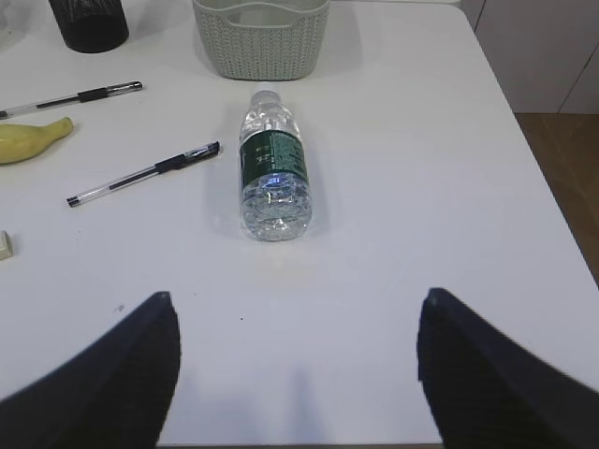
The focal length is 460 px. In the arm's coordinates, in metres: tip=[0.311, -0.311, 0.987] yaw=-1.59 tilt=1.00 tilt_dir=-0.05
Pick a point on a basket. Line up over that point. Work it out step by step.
Basket: at (258, 41)
Where the gripper would land: (277, 426)
Error right in the picture ≈ -0.023 m
Error up in the picture ≈ 0.376 m
Picture right, in the arm's axes = (cos(yaw), sin(yaw)) = (cos(-1.59), sin(-1.59)) = (-0.019, -1.000)
Picture up, in the arm's axes = (-sin(yaw), cos(yaw)) = (1.000, -0.019)
Move = error right × picture right + error up × picture up = -0.023 × (-0.019, -1.000) + 0.376 × (1.000, -0.019) = (0.376, 0.016) m
Target = tip + move = (0.311, -0.311) + (0.376, 0.016) = (0.687, -0.295) m
Length of the move = √(0.376² + 0.016²) = 0.376 m
Lined up already (within 0.02 m)? 0.376 ≥ 0.02, so no
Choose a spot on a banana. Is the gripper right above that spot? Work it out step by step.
Banana: at (23, 142)
Where the gripper would land: (277, 426)
Error right in the picture ≈ -0.241 m
Error up in the picture ≈ 0.249 m
Picture right, in the arm's axes = (cos(yaw), sin(yaw)) = (cos(-1.59), sin(-1.59)) = (-0.019, -1.000)
Picture up, in the arm's axes = (-sin(yaw), cos(yaw)) = (1.000, -0.019)
Move = error right × picture right + error up × picture up = -0.241 × (-0.019, -1.000) + 0.249 × (1.000, -0.019) = (0.254, 0.236) m
Target = tip + move = (0.311, -0.311) + (0.254, 0.236) = (0.565, -0.075) m
Length of the move = √(0.254² + 0.236²) = 0.347 m
Lined up (within 0.02 m)? 0.347 ≥ 0.02, so no
